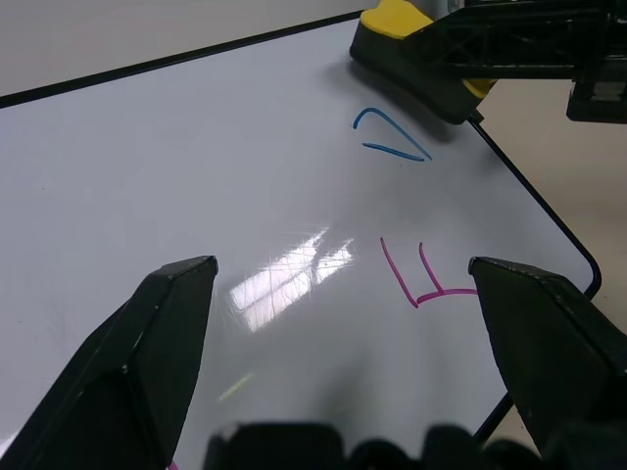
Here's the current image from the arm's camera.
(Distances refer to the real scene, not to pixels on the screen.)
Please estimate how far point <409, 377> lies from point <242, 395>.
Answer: Approx. 6 centimeters
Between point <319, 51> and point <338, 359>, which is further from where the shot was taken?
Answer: Point <319, 51>
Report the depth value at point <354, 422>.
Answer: Approx. 14 centimeters
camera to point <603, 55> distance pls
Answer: Approx. 13 centimeters
